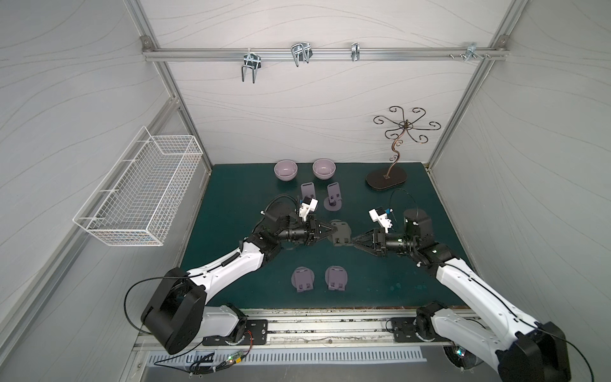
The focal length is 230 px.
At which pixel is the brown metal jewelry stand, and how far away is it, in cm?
(386, 178), 117.2 cm
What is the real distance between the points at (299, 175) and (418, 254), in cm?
69.2
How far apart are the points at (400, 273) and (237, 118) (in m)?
0.936
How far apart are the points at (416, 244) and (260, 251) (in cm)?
41.2
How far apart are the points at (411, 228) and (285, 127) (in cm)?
73.1
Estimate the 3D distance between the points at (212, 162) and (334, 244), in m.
0.872
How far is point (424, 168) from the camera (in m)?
1.250
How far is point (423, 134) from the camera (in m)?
0.881
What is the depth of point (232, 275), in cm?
51.2
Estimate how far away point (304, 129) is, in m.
1.116
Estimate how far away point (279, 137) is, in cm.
115.5
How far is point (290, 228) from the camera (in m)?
0.674
